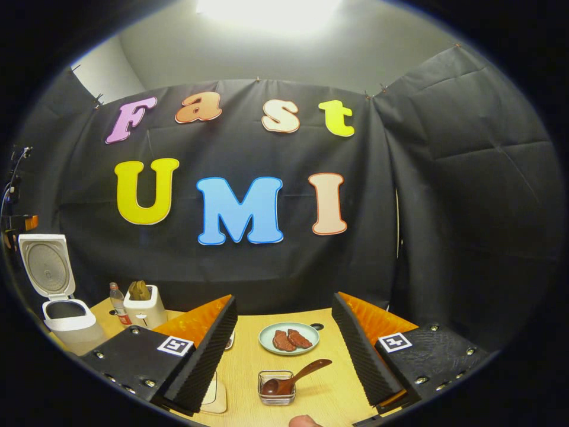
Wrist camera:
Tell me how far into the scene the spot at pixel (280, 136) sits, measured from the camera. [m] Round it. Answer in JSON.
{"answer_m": 0.86}

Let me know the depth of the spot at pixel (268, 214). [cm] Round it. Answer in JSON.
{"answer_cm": 82}

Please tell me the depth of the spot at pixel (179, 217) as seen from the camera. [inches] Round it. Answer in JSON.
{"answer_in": 29}

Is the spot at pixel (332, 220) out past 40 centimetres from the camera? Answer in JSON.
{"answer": true}

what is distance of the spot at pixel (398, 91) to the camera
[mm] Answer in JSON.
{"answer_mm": 678}

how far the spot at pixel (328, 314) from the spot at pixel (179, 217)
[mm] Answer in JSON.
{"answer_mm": 794}

